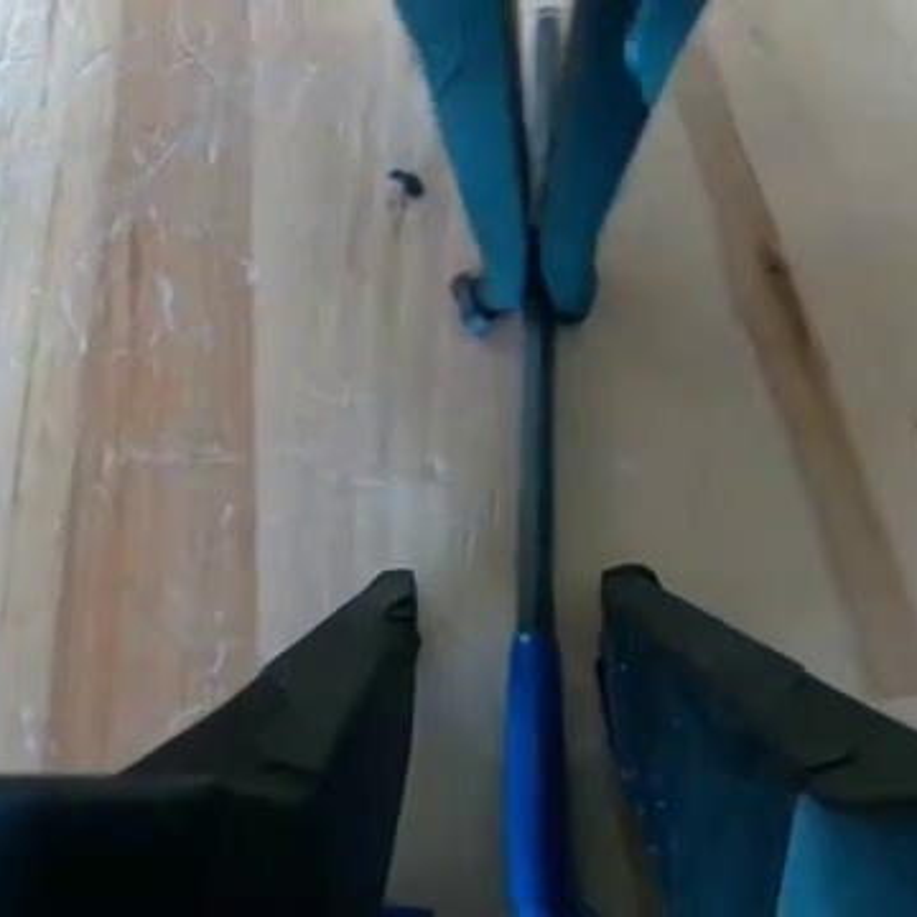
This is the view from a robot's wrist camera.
The horizontal and vertical correction to target the blue handle seen at (543, 849) is 0.1 cm to the right and 1.5 cm down.
